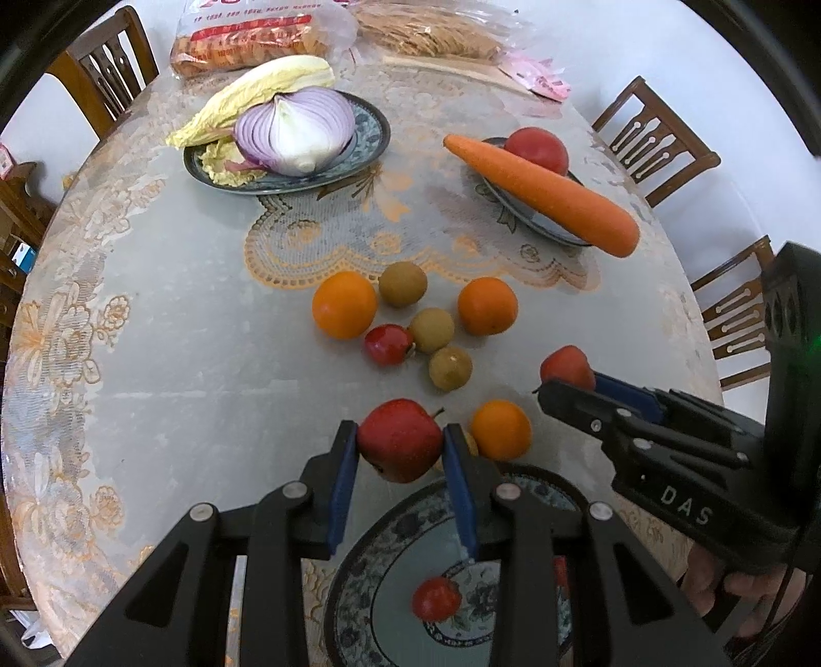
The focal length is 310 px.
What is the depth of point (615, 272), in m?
0.259
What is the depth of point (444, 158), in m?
0.252
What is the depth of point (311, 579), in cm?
12.9
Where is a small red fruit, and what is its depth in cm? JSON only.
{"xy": [437, 598], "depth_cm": 11.6}
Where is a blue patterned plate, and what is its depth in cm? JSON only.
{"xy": [372, 584], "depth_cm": 12.6}
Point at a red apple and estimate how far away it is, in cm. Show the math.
Location: (397, 438)
Edges: (372, 411), (428, 469)
Apparent size = sqrt((428 - 372)^2 + (469 - 411)^2) = 81 px
True size: about 3.0 cm
Depth = focal length * true size / apparent size = 310 * 3.0 / 81 = 11.5 cm
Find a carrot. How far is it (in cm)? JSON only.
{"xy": [583, 212], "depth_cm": 19.7}
